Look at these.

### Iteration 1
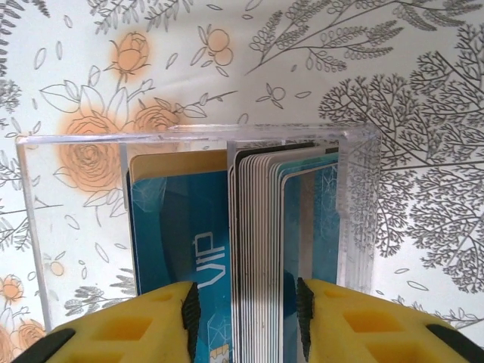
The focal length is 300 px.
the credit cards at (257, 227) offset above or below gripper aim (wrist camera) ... 1.8 centimeters up

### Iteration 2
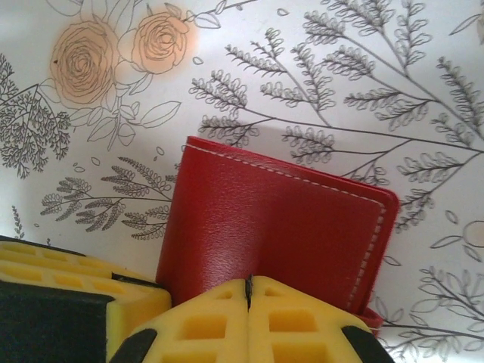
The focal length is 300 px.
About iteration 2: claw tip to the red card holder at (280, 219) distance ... 2.6 centimeters

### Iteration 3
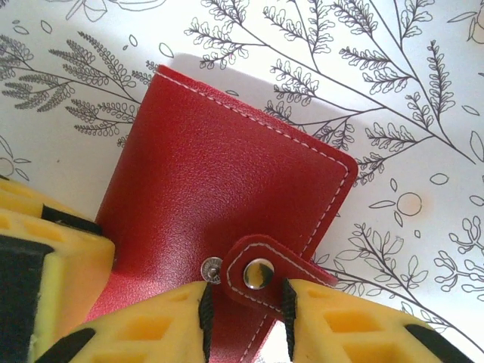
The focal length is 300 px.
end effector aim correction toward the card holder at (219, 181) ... 0.9 centimeters to the left, then 3.2 centimeters up

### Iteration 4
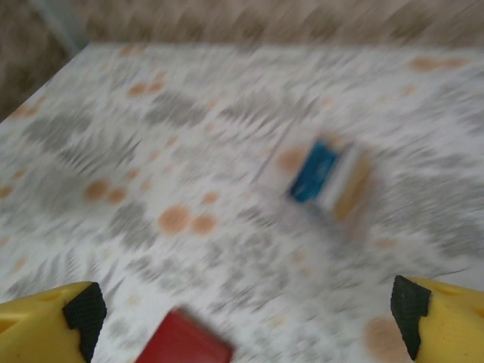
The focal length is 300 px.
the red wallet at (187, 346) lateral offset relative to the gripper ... 5.3 centimeters to the left
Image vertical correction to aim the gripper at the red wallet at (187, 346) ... Down
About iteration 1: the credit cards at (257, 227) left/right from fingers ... 0.3 centimeters to the right
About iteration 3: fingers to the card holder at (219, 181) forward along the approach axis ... 1.5 centimeters
